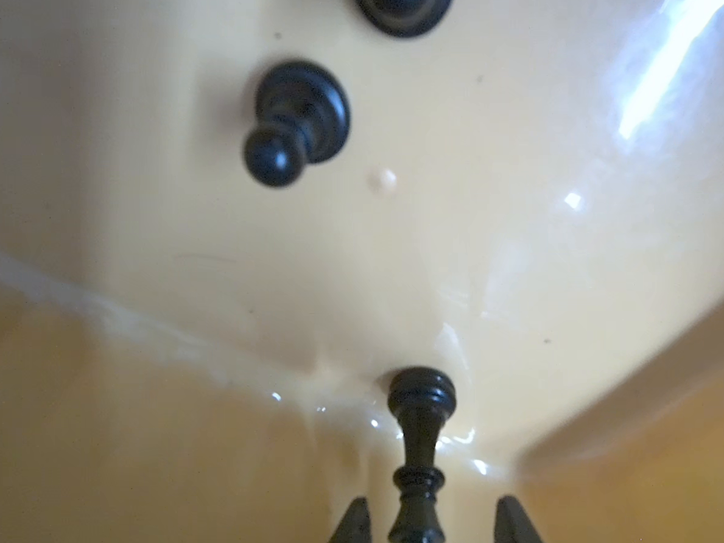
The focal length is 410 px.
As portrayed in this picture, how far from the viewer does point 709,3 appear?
5.8 cm

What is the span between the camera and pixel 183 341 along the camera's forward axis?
118 mm

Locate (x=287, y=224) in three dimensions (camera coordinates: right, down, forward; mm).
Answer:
(-15, -9, 93)

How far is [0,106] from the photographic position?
8.8 cm

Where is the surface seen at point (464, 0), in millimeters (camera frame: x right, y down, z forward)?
(17, -40, 65)

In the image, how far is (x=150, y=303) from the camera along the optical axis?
113 mm

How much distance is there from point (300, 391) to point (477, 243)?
2.66 inches

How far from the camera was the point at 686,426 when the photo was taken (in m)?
0.103

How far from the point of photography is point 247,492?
107 mm

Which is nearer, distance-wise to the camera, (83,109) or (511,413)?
(83,109)

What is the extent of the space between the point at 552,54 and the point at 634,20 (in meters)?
0.013

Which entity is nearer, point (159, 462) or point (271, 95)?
point (271, 95)

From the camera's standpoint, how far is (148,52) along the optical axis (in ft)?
0.256

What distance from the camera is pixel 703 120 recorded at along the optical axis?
0.221ft

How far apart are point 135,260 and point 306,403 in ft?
0.184

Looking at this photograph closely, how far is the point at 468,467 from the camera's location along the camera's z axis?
0.133m

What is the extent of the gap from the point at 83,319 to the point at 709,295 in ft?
0.507

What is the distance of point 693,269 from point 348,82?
0.280 ft

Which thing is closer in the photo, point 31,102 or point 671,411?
point 31,102

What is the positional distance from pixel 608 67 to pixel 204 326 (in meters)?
0.107

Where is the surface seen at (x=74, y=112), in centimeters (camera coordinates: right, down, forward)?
(-5.1, -2.7, 8.6)
